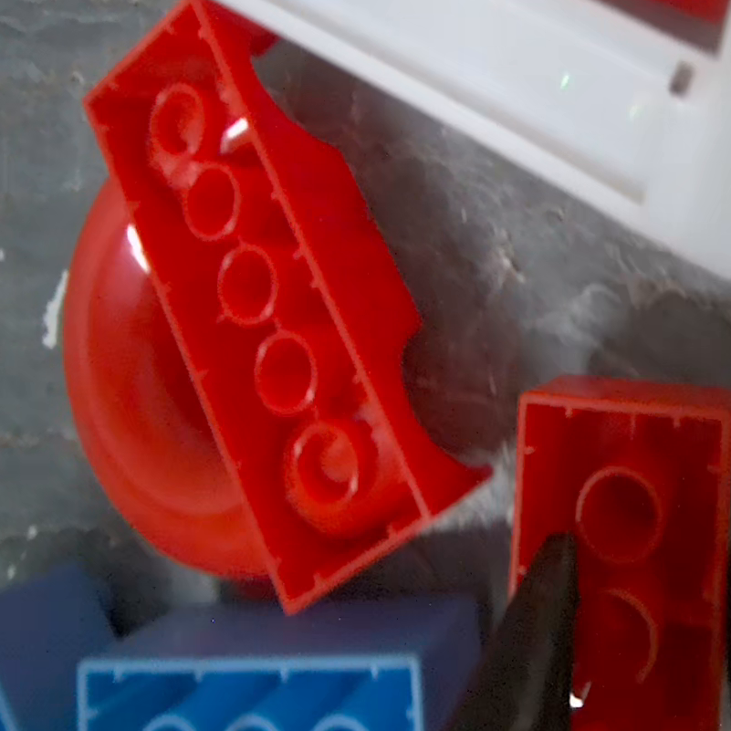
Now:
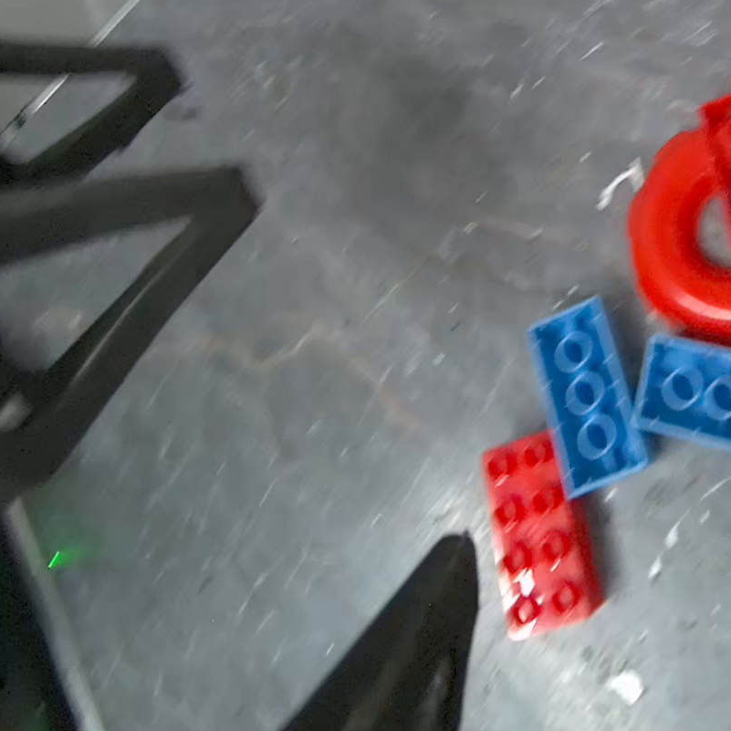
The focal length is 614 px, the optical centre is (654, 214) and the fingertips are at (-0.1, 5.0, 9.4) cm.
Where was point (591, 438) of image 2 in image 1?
out of view
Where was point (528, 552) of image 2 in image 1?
out of view
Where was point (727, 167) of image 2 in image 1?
[179, 216]
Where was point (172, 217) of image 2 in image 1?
out of view
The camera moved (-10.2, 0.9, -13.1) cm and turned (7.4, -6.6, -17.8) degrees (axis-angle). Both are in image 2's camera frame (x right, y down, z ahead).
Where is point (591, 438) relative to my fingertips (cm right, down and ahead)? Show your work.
Same point in image 1: out of view, so can't triangulate
Depth ~ 23.7 cm
Right of the camera ~ -2.4 cm
Down from the camera ~ 8.1 cm
Offset = (right, down, depth) - fingertips = (-2.4, 8.1, 23.7) - (-0.1, 5.0, 9.4) = (-2.3, 3.1, 14.3) cm
Between the fingers? no
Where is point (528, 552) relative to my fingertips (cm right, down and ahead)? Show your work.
Same point in image 1: out of view, so can't triangulate
Depth ~ 22.9 cm
Right of the camera ~ -4.7 cm
Down from the camera ~ 11.8 cm
Offset = (right, down, depth) - fingertips = (-4.7, 11.8, 22.9) - (-0.1, 5.0, 9.4) = (-4.6, 6.8, 13.5) cm
Between the fingers? no
